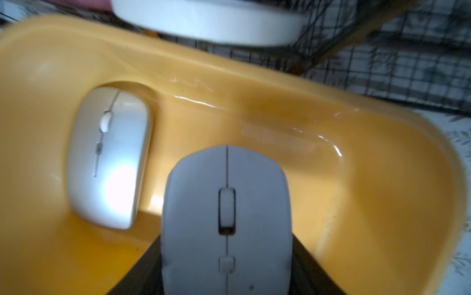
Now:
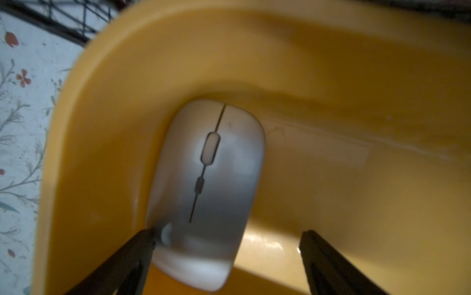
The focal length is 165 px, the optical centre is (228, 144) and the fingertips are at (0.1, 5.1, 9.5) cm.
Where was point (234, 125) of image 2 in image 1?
[124, 105]
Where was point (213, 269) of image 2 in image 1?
[120, 210]
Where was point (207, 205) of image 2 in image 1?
[106, 161]
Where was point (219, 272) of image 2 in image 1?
[125, 212]
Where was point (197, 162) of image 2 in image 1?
[97, 132]
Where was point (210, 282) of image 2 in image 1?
[121, 221]
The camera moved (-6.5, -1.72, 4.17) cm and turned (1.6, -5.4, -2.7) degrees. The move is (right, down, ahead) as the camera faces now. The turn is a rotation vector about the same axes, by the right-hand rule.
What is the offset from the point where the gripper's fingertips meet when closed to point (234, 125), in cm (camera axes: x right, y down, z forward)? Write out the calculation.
Match in image 1: (124, 105)
Lens distortion: small
Without the rotation = (124, 105) rotated by (-1.6, 5.4, 2.7) degrees = (147, 107)
Shift in x = 147 - 234 = -87 px
Pixels from centre = 147 - 228 = -81 px
Depth = (focal length * move right - pixels from centre * move ahead) / shift = (165 * (-6.5) - (-81) * 4.17) / (-87) = (-1072.5 - (-337.77)) / (-87) = -734.73 / (-87) = 8.4 cm
Right of the camera = (x - centre x) * depth / focal length = (234 - 228) * 8.4 / 165 = 0.3 cm
Down from the camera = (y - centre y) * depth / focal length = (125 - 144) * 8.4 / 165 = -1.0 cm
Offset = (right, down, depth) - fingertips = (0.3, -1.0, 8.4) - (0.1, 5.1, 9.5) = (0.2, -6.1, -1.1) cm
Is that point where the fingertips would close? no
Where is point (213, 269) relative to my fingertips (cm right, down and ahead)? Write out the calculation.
Match in image 1: (120, 210)
Lens distortion: small
Without the rotation = (120, 210) rotated by (-1.6, 5.4, 2.7) degrees = (137, 207)
Shift in x = 137 - 213 = -76 px
Pixels from centre = 137 - 228 = -91 px
Depth = (focal length * move right - pixels from centre * move ahead) / shift = (165 * (-6.5) - (-91) * 4.17) / (-76) = (-1072.5 - (-379.47)) / (-76) = -693.03 / (-76) = 9.1 cm
Right of the camera: about -0.8 cm
Down from the camera: about 6.4 cm
Offset = (right, down, depth) - fingertips = (-0.8, 6.4, 9.1) - (0.1, 5.1, 9.5) = (-0.9, 1.3, -0.4) cm
Is that point where the fingertips would close? maybe
